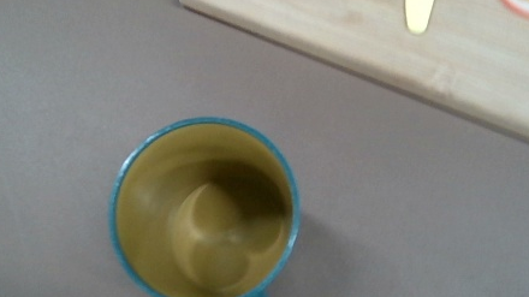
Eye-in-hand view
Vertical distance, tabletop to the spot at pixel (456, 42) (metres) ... 0.015
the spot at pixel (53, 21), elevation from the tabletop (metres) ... 0.000
